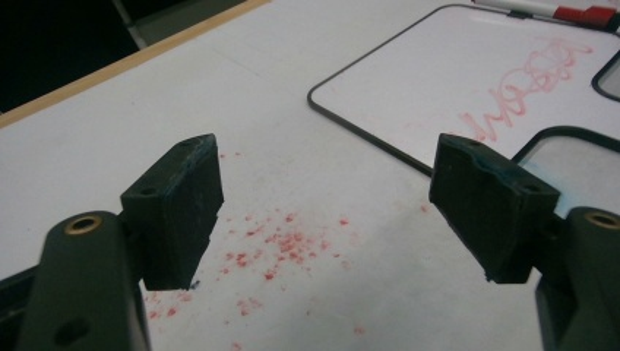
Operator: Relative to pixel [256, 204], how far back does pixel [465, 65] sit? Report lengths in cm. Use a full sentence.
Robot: Along the optical axis, pixel [465, 65] is offset behind pixel [256, 204] by 5.3 centimeters.
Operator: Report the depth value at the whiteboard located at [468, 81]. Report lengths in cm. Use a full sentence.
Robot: The whiteboard located at [468, 81] is at a depth of 24.0 centimeters.
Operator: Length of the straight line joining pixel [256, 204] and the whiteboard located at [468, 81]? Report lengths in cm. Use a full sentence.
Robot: The distance from pixel [256, 204] to the whiteboard located at [468, 81] is 18.3 centimeters.
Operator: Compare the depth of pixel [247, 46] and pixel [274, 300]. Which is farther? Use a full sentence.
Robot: Of pixel [247, 46] and pixel [274, 300], the more remote from the camera is pixel [247, 46].
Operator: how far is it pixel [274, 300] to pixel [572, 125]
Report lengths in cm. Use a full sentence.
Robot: Measured point to point, pixel [274, 300] and pixel [572, 125] are 20.5 centimeters apart.
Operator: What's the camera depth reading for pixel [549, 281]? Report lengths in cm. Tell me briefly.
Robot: The depth of pixel [549, 281] is 7.1 centimeters.
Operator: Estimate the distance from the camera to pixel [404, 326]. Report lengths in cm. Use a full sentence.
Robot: From the look of it, pixel [404, 326] is 14.0 centimeters from the camera.
